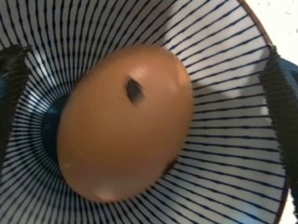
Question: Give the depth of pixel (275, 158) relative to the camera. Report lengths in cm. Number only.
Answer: 12.2

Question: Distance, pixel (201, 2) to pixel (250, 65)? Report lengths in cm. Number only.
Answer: 2.3

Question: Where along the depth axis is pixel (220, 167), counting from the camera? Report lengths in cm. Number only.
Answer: 13.0

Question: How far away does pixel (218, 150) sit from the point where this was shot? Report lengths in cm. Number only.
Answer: 13.1

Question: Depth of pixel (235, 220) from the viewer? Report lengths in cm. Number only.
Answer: 12.2

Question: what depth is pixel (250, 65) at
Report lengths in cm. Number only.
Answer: 11.3

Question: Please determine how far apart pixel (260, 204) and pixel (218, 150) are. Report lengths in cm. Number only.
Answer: 2.1

